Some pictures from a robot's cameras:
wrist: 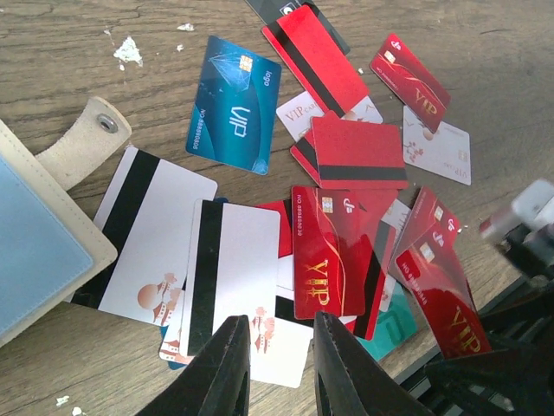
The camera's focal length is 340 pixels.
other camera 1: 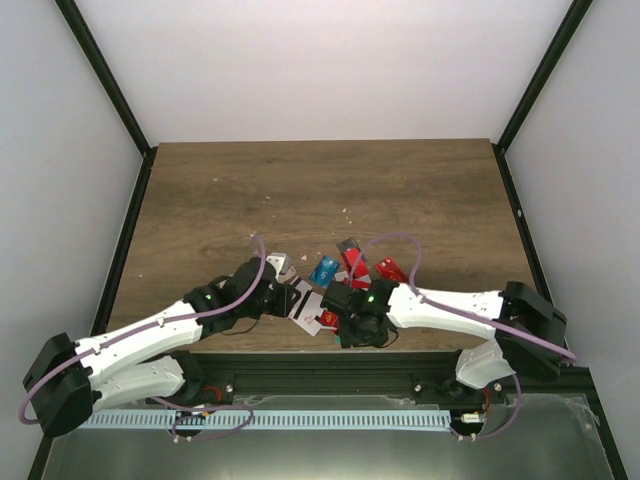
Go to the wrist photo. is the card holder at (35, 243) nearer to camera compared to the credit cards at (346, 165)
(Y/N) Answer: Y.
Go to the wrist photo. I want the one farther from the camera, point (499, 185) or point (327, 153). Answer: Point (499, 185).
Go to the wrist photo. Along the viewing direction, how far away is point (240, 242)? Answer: 20.3 cm.
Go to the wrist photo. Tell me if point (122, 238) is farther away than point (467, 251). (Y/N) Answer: N.
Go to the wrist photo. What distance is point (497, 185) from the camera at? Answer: 33.5 cm.
